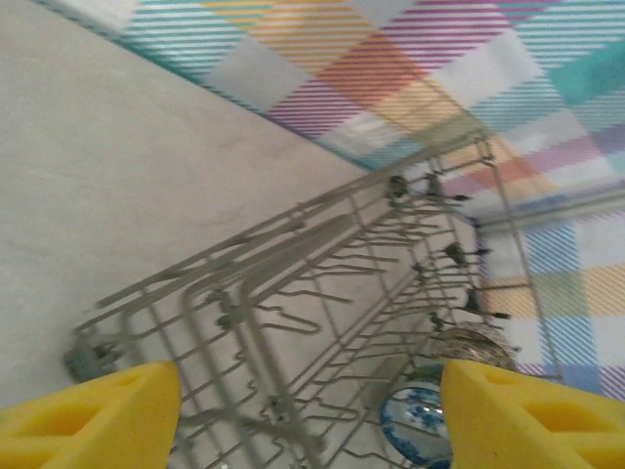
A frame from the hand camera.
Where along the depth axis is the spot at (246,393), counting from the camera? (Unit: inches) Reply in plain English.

In camera coordinates, the spot at (246,393) has a depth of 14.6in.

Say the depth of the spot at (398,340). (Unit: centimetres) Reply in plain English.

Along the camera's viewing axis, the spot at (398,340) is 54.4cm out.

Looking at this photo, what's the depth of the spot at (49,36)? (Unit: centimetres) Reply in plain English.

The estimated depth of the spot at (49,36) from the camera is 31.7cm.

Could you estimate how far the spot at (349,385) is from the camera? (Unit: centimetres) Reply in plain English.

The spot at (349,385) lies at roughly 46.3cm from the camera.

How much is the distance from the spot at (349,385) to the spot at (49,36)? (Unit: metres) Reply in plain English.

The spot at (49,36) lies at a distance from the spot at (349,385) of about 0.462m.

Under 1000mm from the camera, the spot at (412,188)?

Yes.

